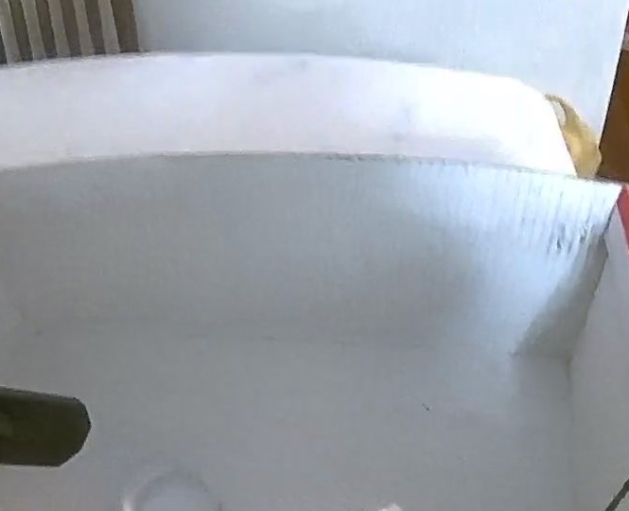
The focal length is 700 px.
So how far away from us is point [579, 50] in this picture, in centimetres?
Approx. 117.6 cm
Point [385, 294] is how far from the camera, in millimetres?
Approx. 298 mm
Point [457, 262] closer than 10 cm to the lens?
Nope
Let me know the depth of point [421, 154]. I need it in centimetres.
Approx. 43.7 cm
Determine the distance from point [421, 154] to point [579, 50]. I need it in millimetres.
Approx. 900 mm
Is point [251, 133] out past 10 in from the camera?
Yep
